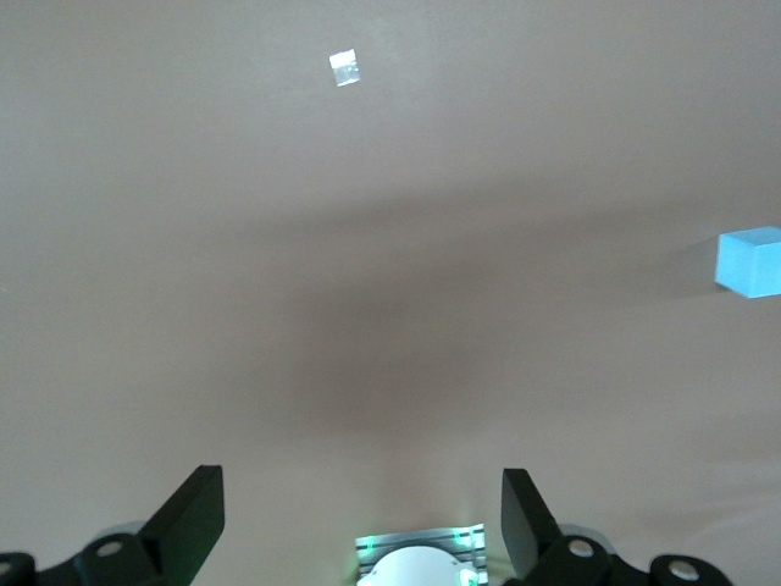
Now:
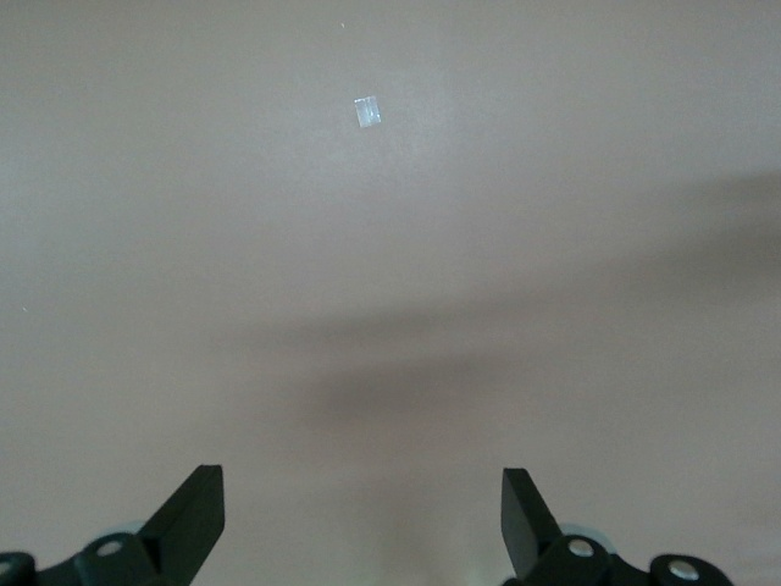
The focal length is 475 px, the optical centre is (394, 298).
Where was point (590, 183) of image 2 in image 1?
[584, 140]
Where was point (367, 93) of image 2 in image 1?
[345, 46]
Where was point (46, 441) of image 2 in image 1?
[52, 411]
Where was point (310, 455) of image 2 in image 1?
[307, 415]
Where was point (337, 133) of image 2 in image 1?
[313, 93]
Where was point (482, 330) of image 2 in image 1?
[471, 293]
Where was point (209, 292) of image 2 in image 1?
[193, 265]
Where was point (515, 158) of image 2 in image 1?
[506, 114]
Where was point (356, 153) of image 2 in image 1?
[335, 114]
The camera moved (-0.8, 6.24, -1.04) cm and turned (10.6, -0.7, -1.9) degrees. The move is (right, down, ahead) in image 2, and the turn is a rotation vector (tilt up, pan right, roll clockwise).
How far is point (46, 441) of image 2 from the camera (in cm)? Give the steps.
Same point in image 1: (52, 411)
Lens distortion: small
Corrected for the turn = (52, 411) rotated by (-10.6, 0.7, 1.9) degrees = (35, 495)
Shift in y = 495 - 441 = 54 px
Pixels from centre = 495 - 298 = 197 px
Depth = (focal length · move down - pixels from centre · move ahead) / shift = (475 · 6.24 - 197 · (-1.04)) / 54 = (2964 - (-204.88)) / 54 = 3168.88 / 54 = 58.7 cm
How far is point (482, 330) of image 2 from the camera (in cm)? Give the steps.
Same point in image 1: (471, 293)
Lens distortion: small
Corrected for the turn = (471, 293) rotated by (-10.6, 0.7, 1.9) degrees = (477, 385)
Shift in y = 385 - 330 = 55 px
Pixels from centre = 385 - 298 = 87 px
Depth = (focal length · move down - pixels from centre · move ahead) / shift = (475 · 6.24 - 87 · (-1.04)) / 55 = (2964 - (-90.48)) / 55 = 3054.48 / 55 = 55.5 cm
